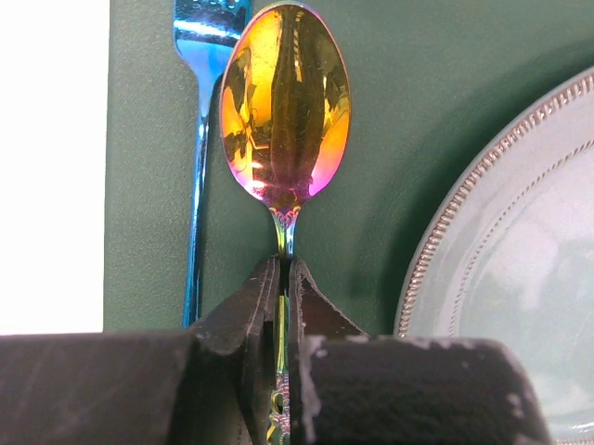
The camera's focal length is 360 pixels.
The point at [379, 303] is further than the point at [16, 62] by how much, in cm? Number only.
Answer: 4.5
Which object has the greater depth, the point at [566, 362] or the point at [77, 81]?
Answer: point at [566, 362]
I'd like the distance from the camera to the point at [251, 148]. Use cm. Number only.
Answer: 11.6
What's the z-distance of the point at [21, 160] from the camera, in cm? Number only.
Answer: 12.4
